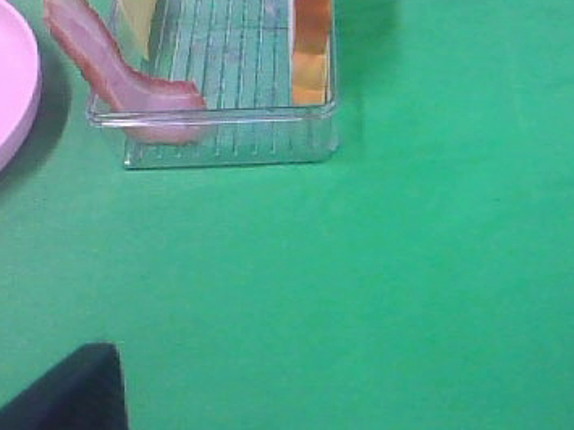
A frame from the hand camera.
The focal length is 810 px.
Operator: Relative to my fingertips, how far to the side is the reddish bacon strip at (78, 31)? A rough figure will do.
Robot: 14 centimeters left
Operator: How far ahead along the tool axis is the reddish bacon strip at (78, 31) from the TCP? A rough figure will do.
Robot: 32 centimeters
